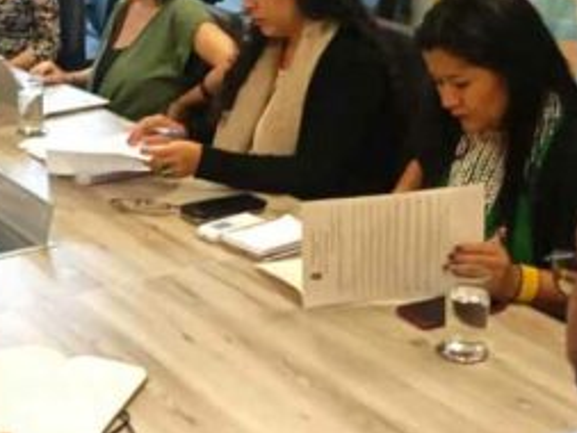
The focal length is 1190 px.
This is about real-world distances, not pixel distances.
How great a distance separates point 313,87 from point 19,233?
0.72 m

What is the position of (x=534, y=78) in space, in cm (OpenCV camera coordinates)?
(43, -25, 215)

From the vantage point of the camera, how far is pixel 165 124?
2653mm

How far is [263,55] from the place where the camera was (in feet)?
9.11

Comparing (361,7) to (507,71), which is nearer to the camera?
(507,71)

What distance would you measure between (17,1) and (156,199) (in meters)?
1.73

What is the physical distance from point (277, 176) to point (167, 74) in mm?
891

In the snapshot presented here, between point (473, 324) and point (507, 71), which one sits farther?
point (507, 71)

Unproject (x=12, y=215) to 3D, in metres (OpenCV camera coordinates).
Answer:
(-0.52, 0.00, 2.20)

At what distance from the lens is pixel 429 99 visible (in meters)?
2.50

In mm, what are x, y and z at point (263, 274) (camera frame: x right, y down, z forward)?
(-44, 97, 2016)

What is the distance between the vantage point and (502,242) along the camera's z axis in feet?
7.37

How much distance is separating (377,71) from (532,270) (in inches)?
28.5

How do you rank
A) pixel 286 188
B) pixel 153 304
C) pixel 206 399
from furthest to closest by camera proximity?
1. pixel 286 188
2. pixel 153 304
3. pixel 206 399

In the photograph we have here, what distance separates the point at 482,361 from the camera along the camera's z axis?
1734mm

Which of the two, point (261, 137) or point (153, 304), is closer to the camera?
point (153, 304)

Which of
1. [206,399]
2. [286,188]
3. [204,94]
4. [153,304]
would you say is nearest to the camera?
[206,399]

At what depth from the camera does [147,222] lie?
2.26 m

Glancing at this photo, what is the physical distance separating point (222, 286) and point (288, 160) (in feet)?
1.75

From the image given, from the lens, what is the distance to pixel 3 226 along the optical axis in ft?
7.31

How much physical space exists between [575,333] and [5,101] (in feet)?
7.33

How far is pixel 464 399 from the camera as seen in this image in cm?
163

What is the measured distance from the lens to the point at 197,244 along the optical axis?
215 cm
